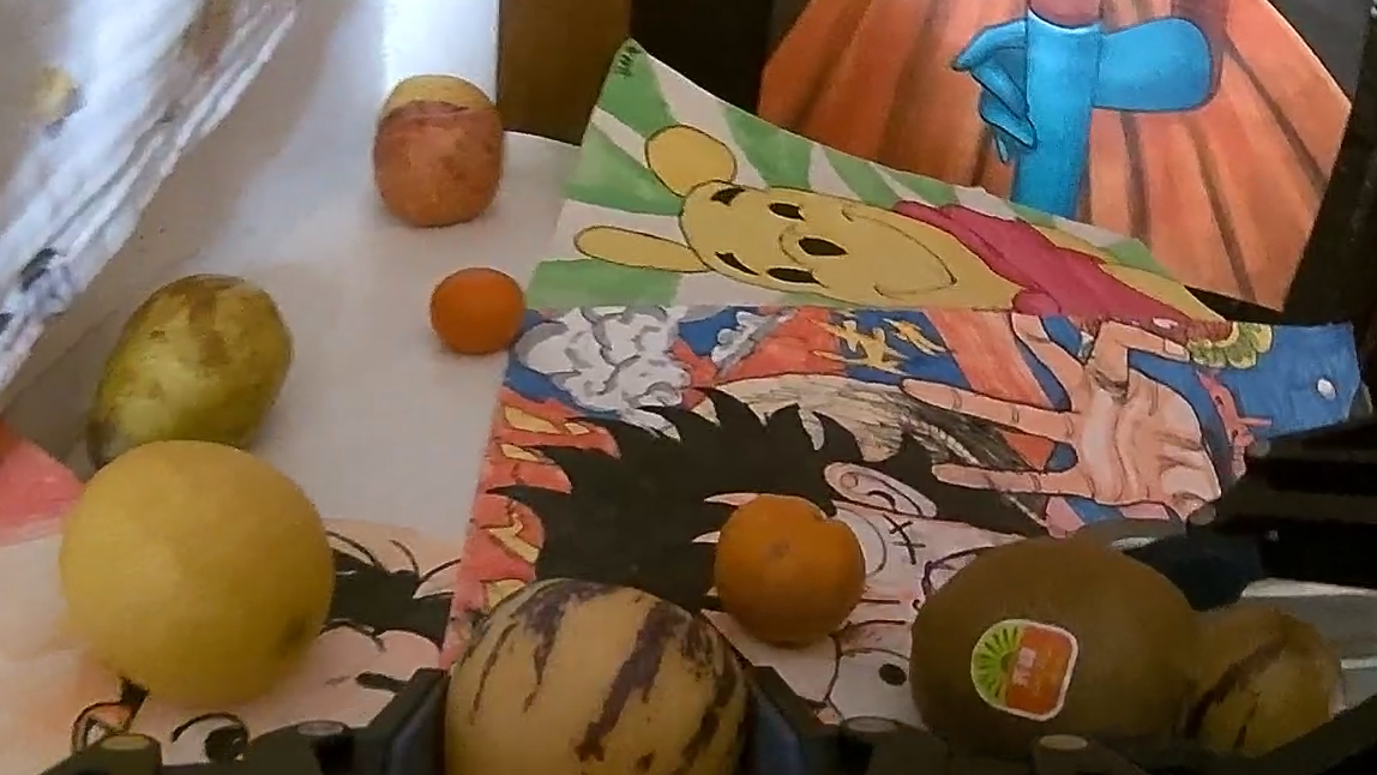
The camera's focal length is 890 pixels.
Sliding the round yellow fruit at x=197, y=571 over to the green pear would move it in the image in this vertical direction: up.
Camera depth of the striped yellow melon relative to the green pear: closer.
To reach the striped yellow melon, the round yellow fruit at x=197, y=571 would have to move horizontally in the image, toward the right.
